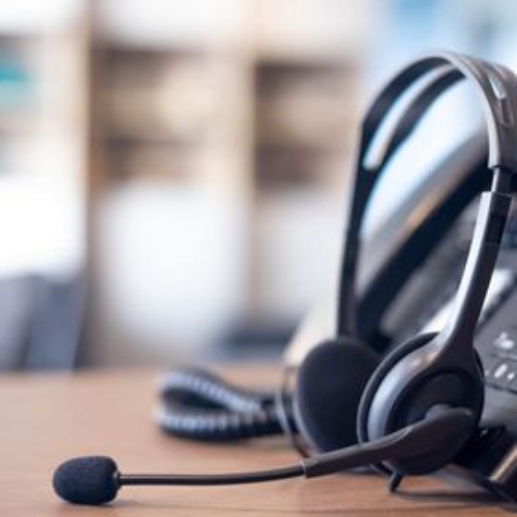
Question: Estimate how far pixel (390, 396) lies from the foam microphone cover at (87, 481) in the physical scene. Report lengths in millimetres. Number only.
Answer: 129

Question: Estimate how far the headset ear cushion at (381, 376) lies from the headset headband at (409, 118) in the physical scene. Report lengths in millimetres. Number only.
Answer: 168

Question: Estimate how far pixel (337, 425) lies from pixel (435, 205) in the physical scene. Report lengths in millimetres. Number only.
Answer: 222

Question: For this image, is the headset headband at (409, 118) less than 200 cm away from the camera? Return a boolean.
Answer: true

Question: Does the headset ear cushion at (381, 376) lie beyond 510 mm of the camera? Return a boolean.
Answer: true

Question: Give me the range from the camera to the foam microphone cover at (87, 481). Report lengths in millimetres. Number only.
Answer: 693

